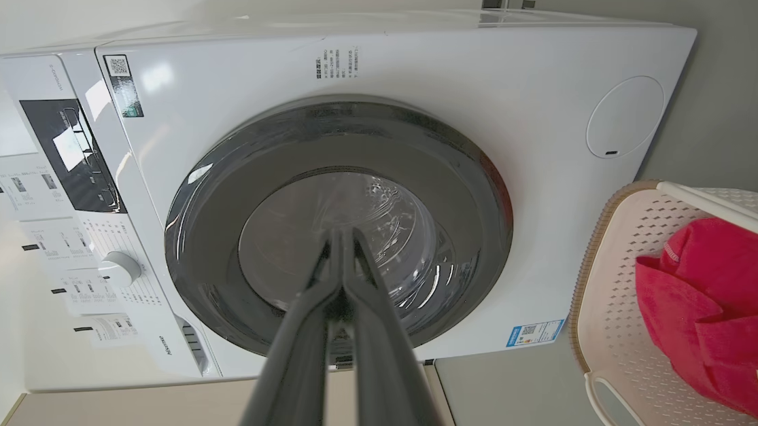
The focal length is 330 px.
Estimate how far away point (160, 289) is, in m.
0.51
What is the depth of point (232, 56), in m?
0.34
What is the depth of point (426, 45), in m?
0.34
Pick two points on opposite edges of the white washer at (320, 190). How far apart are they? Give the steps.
Real size ≈ 74.8 cm
Endpoints: (78, 210), (639, 164)
Size in the image = √((639 − 78)² + (210 − 164)²) = 563 px
